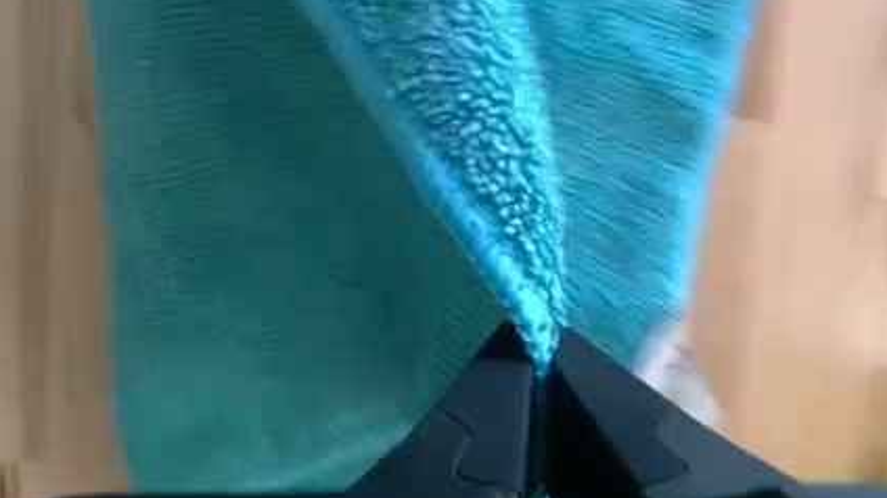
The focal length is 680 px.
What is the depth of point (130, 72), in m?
0.14
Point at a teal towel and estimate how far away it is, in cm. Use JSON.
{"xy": [423, 36], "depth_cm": 12.5}
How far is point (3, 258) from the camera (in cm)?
14.2
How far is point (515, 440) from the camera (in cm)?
6.7
